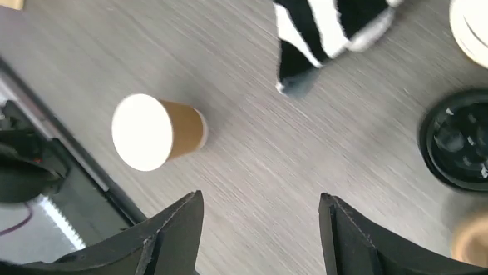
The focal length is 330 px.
I'm aiming for the brown paper cup at (154,130): left or right from here? Tell me briefly.
Answer:
My answer: left.
How far does the camera sit from the black lid at (475,132)? Tell me briefly.
Answer:
Roughly 27.9 centimetres.
does the tool need to go right to center on the black lid at (475,132)
(Y/N)
Answer:
Y
How far should the end effector advance along its axis to be level with the brown paper cup at (154,130)? Tell me briefly.
Answer:
17.9 centimetres.
